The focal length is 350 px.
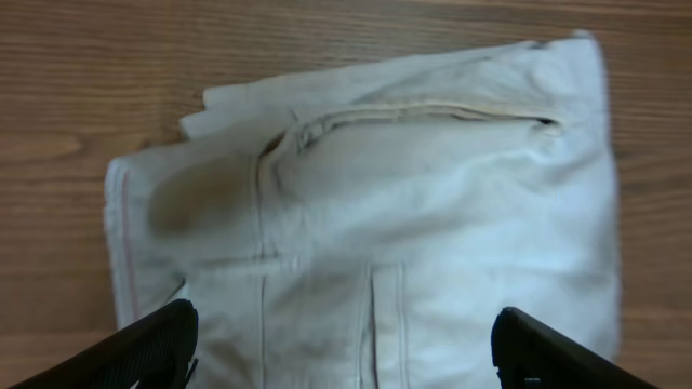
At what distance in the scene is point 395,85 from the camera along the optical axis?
227 mm

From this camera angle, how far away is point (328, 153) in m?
0.22

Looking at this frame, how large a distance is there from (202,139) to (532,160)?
0.716 ft

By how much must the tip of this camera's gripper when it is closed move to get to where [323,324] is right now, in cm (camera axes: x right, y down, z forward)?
(-1.5, 5.2, 13.9)

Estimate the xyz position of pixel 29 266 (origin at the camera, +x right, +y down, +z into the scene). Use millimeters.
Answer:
(-192, 43, 210)

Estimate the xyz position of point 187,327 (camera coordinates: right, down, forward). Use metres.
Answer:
(-0.042, 0.034, 0.091)

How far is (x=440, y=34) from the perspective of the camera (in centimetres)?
22.8

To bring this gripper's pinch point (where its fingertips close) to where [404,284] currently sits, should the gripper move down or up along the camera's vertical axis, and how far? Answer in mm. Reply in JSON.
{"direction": "down", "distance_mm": 27}

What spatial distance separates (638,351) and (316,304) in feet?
0.85

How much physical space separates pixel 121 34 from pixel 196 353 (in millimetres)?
201

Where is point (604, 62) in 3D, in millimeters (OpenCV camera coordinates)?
(181, -94, 245)

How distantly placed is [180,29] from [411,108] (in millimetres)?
149

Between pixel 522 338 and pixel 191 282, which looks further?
pixel 191 282

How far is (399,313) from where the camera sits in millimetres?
239

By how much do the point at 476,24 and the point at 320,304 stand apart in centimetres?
21.2

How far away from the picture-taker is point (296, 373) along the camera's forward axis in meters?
0.23

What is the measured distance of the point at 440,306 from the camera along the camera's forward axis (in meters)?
0.24

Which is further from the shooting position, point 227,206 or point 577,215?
point 577,215

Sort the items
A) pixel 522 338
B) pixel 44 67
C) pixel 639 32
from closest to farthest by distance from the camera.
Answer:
pixel 522 338 → pixel 44 67 → pixel 639 32

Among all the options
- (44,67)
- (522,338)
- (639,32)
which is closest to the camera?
(522,338)

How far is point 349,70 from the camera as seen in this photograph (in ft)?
0.73

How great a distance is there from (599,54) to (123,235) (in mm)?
339

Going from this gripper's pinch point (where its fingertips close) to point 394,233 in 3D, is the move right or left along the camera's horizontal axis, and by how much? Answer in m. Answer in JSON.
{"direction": "right", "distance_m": 0.032}

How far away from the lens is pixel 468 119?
0.23m

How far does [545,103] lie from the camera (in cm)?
23.9

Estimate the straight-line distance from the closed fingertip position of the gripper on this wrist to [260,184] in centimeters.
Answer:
14.0

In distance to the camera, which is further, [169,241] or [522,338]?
[169,241]
